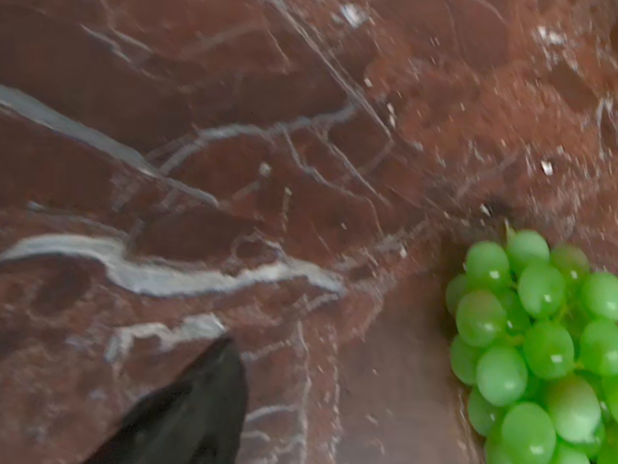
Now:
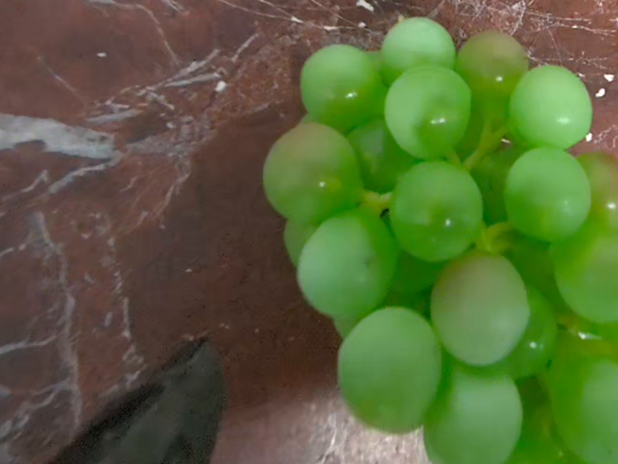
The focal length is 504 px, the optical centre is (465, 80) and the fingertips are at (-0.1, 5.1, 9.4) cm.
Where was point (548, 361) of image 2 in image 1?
[599, 451]
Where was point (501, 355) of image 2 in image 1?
[582, 438]
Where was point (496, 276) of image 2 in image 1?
[582, 393]
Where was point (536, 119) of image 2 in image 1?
[598, 302]
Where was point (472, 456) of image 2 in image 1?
out of view
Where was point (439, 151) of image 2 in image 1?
[547, 315]
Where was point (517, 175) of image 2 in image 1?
[589, 334]
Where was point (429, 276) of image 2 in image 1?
[542, 388]
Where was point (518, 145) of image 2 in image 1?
[584, 316]
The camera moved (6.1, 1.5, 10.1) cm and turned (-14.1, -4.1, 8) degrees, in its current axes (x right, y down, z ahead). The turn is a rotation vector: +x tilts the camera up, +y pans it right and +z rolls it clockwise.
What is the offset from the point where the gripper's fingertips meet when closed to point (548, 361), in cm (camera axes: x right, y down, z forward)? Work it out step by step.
In image 1: (599, 451)
Lens distortion: small
With the camera's turn undone = (599, 451) rotated by (14.1, 4.1, -8) degrees = (656, 271)
Disparity in x = 656 − 548 = 108 px
Pixels from centre = 656 − 465 = 191 px
Depth = (focal length × move right − pixels from centre × move ahead) ÷ disparity = (504 × 6.1 − 191 × 10.1) ÷ 108 = (3074.4 − 1929.1) ÷ 108 = 1145.3 ÷ 108 = 10.6 cm
Right of the camera ≈ 1.7 cm
Down from the camera ≈ 5.5 cm
Offset = (right, down, depth) − fingertips = (1.7, 5.5, 10.6) − (-0.1, 5.1, 9.4) = (1.8, 0.4, 1.2) cm
If I closed now, would that point be between the fingertips? maybe
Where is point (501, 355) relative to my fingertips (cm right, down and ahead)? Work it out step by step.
In image 1: (582, 438)
Lens distortion: small
With the camera's turn undone = (582, 438) rotated by (14.1, 4.1, -8) degrees = (640, 263)
Disparity in x = 640 − 501 = 139 px
Pixels from centre = 640 − 465 = 175 px
Depth = (focal length × move right − pixels from centre × move ahead) ÷ disparity = (504 × 6.1 − 175 × 10.1) ÷ 139 = (3074.4 − 1767.5) ÷ 139 = 1306.9 ÷ 139 = 9.4 cm
Right of the camera ≈ 0.7 cm
Down from the camera ≈ 4.8 cm
Offset = (right, down, depth) − fingertips = (0.7, 4.8, 9.4) − (-0.1, 5.1, 9.4) = (0.8, -0.3, 0.0) cm
If I closed now, would that point be between the fingertips? yes
